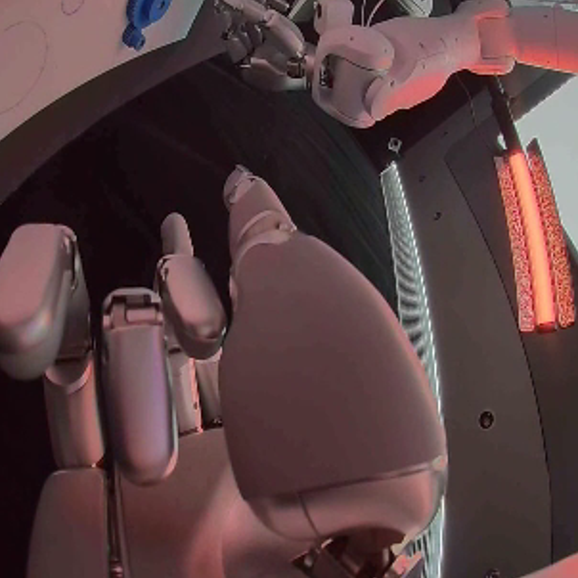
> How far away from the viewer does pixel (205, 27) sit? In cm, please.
It's roughly 37.5 cm from the lens.
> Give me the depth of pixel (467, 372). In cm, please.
Somewhere near 122.6 cm.
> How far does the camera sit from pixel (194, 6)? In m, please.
Its depth is about 0.265 m.
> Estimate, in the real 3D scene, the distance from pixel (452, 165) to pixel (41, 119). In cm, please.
Somewhere around 263.0 cm.
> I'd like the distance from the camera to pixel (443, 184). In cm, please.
Estimated at 198.7 cm.
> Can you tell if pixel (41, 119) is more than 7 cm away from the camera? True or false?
true
